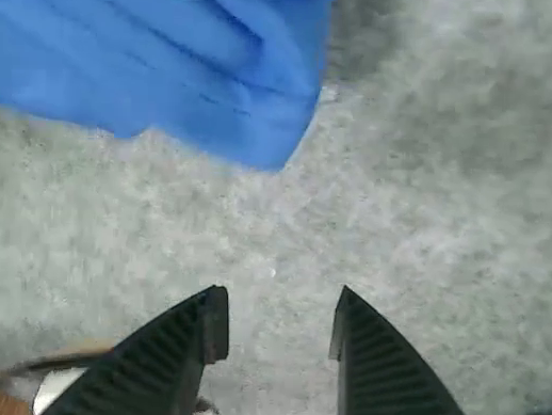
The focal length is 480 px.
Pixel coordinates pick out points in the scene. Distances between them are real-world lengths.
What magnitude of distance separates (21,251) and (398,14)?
16.8 cm

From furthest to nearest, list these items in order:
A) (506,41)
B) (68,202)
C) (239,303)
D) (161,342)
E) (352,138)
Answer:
(239,303) > (68,202) > (352,138) > (506,41) > (161,342)

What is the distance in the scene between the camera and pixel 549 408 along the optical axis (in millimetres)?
237

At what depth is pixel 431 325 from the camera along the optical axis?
0.207 m

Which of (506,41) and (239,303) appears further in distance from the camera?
(239,303)

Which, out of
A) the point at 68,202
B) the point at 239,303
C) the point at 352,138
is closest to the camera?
the point at 352,138

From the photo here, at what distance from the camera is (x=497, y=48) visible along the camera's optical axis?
0.140 metres

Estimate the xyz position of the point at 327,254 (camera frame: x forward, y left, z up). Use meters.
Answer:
(0.189, -0.020, -0.018)

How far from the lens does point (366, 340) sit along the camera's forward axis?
110 mm

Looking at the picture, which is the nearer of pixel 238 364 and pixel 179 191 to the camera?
pixel 179 191

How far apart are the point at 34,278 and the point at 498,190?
0.188m

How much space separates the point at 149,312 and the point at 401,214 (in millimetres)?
119

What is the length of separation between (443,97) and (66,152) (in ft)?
0.419

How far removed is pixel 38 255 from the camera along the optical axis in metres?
0.198

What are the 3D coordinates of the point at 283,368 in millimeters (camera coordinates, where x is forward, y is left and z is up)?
(231, -4, -78)

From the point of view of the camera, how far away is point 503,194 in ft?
0.549

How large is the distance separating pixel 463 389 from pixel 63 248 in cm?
19.5

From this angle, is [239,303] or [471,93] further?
[239,303]

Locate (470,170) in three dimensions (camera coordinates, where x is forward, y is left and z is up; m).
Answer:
(0.163, -0.064, 0.012)

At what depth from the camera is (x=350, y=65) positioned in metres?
0.145

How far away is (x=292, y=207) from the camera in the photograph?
0.581ft

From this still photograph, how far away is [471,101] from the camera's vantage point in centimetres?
14.9

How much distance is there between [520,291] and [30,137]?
19.3 centimetres
